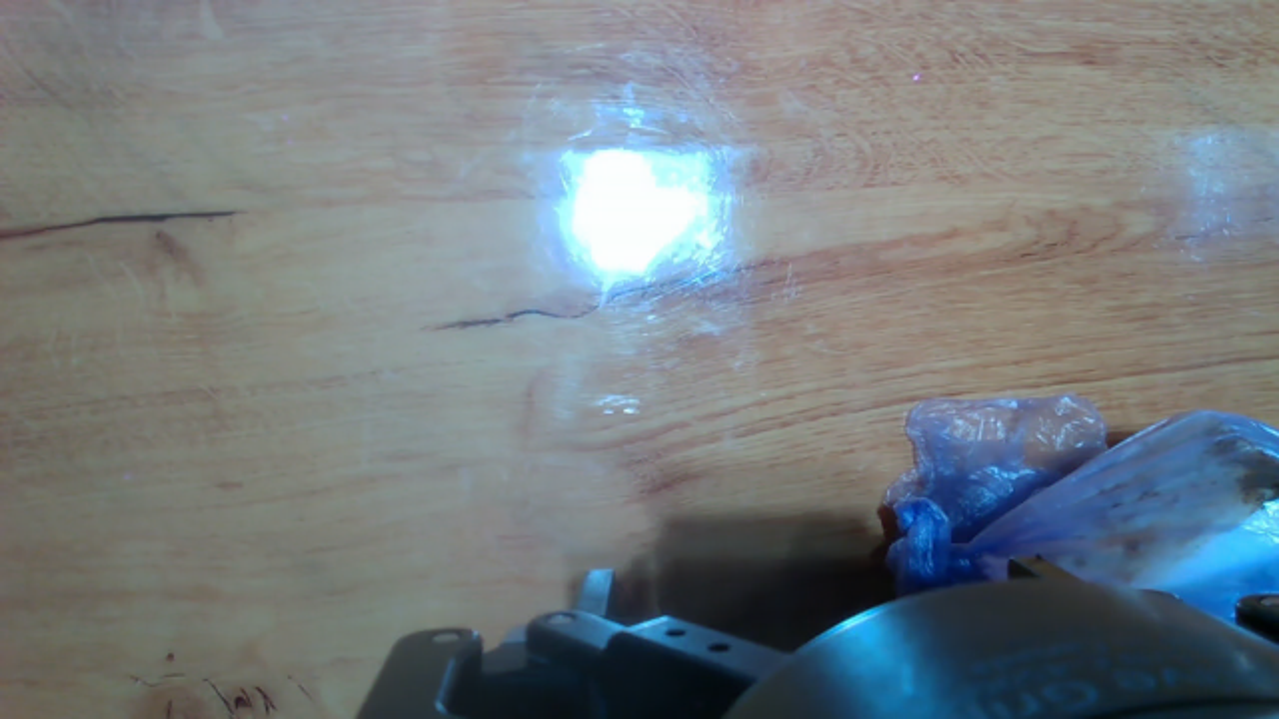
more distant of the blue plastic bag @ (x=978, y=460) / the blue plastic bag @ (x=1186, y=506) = the blue plastic bag @ (x=978, y=460)
